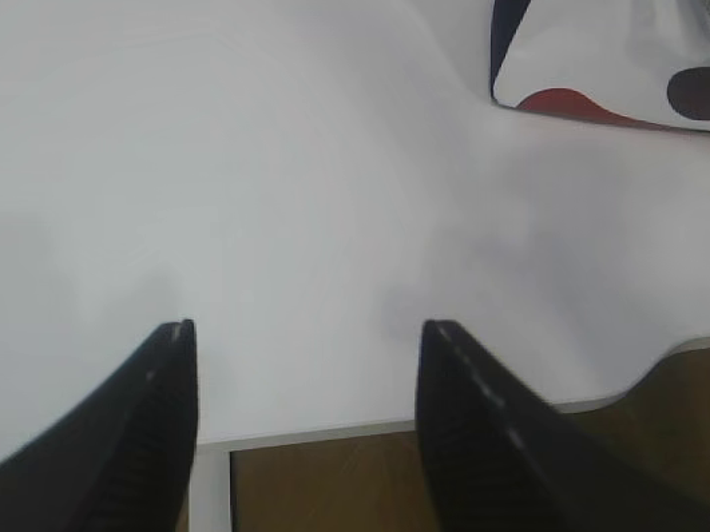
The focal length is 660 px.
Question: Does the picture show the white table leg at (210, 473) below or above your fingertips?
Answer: below

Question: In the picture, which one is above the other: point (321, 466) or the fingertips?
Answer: the fingertips

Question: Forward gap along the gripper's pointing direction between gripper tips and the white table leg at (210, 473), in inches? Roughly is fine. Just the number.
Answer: 6

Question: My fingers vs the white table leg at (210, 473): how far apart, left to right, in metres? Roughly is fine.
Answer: 0.05 left

